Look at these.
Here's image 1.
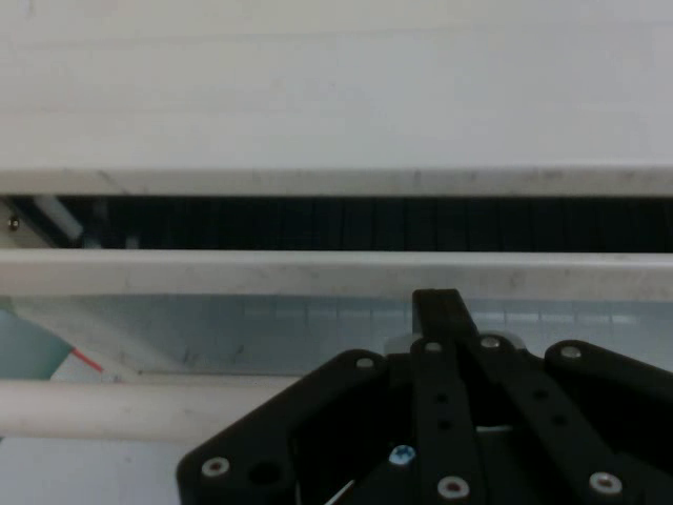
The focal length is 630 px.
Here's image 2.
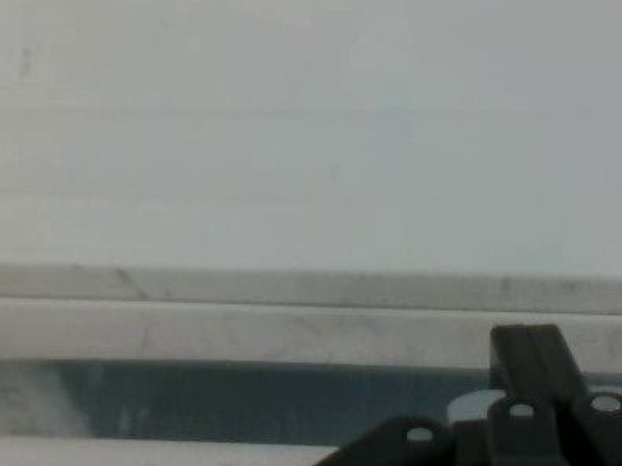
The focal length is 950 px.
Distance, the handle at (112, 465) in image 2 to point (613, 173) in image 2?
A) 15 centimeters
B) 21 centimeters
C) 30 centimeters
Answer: A) 15 centimeters
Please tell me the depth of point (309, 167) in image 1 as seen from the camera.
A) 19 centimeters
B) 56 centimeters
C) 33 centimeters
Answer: A) 19 centimeters
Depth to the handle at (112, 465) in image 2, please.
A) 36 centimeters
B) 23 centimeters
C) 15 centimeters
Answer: B) 23 centimeters
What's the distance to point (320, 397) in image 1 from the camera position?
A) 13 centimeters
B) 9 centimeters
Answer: A) 13 centimeters
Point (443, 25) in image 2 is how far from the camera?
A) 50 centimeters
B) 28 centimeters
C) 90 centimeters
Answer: B) 28 centimeters
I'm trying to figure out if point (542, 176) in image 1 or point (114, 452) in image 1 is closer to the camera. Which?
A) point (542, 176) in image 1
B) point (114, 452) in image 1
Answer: A) point (542, 176) in image 1
